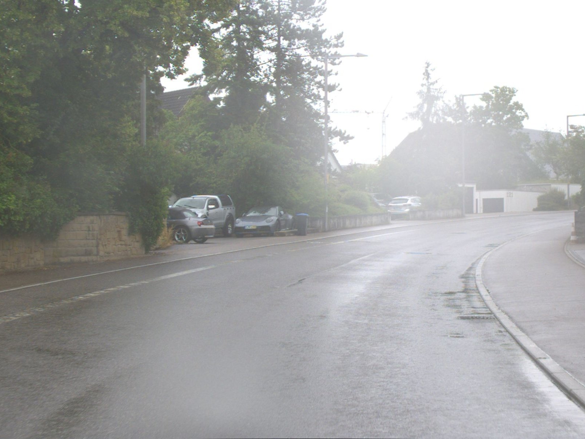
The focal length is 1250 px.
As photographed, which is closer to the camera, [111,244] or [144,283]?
[144,283]

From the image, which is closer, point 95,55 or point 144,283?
point 144,283

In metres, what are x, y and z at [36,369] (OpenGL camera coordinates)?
(-2.28, -1.32, -11.15)

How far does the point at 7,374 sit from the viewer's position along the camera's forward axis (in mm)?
10702

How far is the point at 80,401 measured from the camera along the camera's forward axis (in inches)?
373

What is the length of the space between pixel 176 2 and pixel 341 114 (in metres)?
40.5

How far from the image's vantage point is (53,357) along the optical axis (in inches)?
472

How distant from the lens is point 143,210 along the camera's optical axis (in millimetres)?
32273

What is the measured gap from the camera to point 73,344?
42.8ft

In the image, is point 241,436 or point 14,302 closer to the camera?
point 241,436

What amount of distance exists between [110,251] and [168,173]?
2.84 m

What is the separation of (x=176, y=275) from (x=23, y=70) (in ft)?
16.8

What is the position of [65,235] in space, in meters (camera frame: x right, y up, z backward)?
(-4.89, -0.33, -27.03)

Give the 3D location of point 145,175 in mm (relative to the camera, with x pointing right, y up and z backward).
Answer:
(-3636, 1095, -31050)

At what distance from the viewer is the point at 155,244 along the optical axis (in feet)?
110

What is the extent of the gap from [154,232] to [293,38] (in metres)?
32.1

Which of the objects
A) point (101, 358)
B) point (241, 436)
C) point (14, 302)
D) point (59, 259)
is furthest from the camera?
point (59, 259)

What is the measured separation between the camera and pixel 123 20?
2589 centimetres

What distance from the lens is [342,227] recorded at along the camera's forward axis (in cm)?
5908

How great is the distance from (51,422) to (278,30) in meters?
54.9

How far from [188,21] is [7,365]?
1486cm

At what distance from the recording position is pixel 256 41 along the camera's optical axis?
61.1 metres

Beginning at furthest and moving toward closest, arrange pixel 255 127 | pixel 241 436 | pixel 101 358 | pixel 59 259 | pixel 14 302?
1. pixel 255 127
2. pixel 59 259
3. pixel 14 302
4. pixel 101 358
5. pixel 241 436
